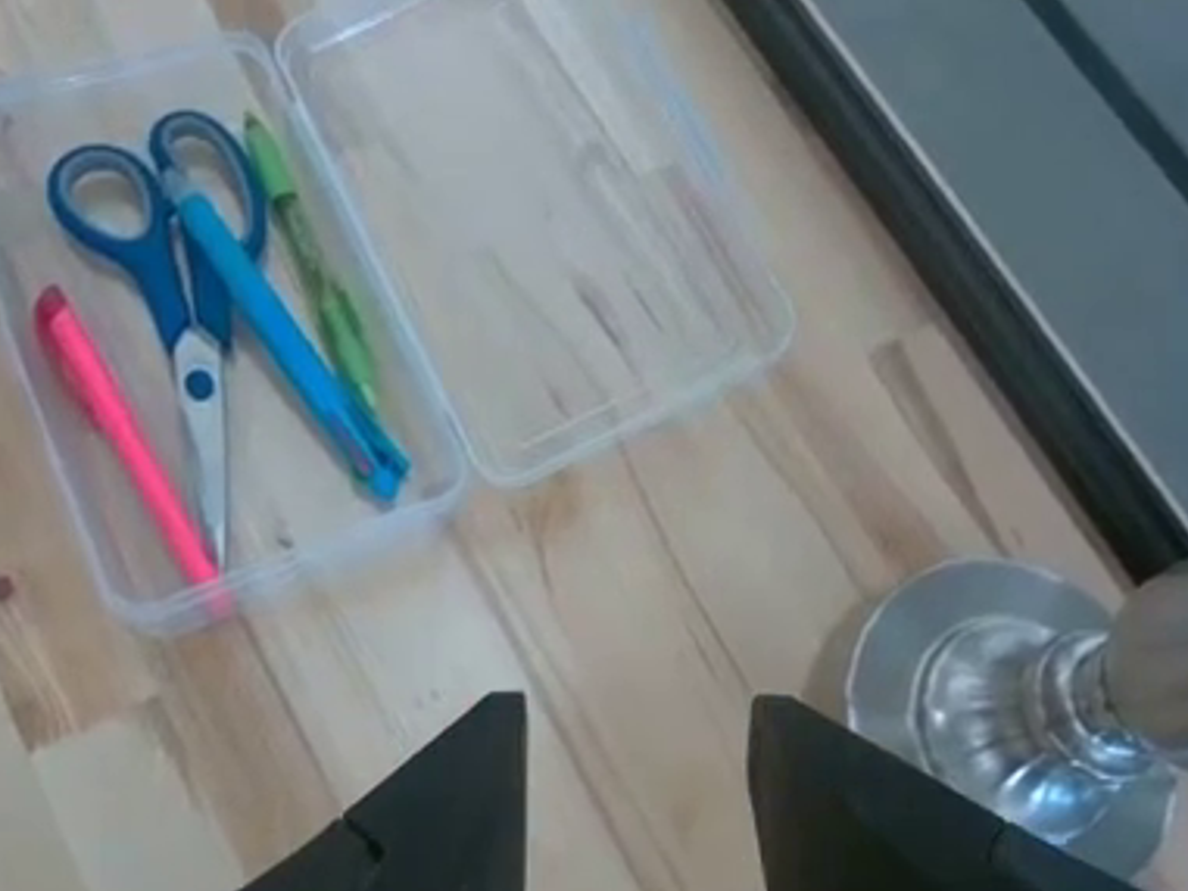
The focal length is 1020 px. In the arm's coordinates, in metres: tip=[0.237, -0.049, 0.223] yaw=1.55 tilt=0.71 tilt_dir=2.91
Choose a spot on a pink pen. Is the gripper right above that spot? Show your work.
Pink pen: at (60, 331)
Spot straight below the gripper: (448, 849)
Offset right in the image ~ -0.144 m
Offset up in the image ~ 0.175 m
Image right, in the arm's axes = (cos(yaw), sin(yaw)) = (cos(1.55), sin(1.55)) = (0.021, 1.000)
Image up, in the arm's axes = (-sin(yaw), cos(yaw)) = (-1.000, 0.021)
Move = offset right * image right + offset up * image up = -0.144 * (0.021, 1.000) + 0.175 * (-1.000, 0.021) = (-0.178, -0.140) m
Goal = tip + move = (0.237, -0.049) + (-0.178, -0.140) = (0.059, -0.189) m
Distance to move = sqrt((-0.178)**2 + (-0.140)**2) = 0.226 m
Lined up (within 0.02 m)? 0.226 >= 0.02, so no
